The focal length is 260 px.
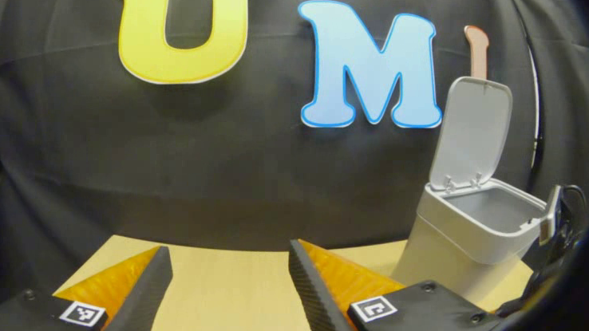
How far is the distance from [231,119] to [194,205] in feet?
0.81

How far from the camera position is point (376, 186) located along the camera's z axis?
599mm

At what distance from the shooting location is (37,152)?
1.476ft

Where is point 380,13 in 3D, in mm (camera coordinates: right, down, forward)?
(243, -402, 507)

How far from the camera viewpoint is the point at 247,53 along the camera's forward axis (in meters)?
0.48

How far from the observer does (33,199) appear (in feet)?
1.59

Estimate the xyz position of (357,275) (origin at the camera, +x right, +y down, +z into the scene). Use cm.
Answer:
(3.3, 5.9, 11.1)

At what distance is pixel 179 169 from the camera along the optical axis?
530mm

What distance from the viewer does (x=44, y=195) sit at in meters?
0.49

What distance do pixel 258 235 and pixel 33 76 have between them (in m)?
0.81

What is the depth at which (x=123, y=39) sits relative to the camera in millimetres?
415

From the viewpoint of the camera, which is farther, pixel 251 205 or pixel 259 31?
pixel 251 205

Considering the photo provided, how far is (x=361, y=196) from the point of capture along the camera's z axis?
0.61 metres

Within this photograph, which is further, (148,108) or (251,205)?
(251,205)

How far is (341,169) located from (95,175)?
0.61 metres

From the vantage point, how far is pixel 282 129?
540 millimetres

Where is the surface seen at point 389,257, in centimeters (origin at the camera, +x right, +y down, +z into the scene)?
(27.8, 28.8, 63.8)

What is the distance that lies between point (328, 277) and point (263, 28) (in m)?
0.54

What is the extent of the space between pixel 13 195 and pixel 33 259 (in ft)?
0.97

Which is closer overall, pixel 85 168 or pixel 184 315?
pixel 184 315

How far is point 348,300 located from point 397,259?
0.64m
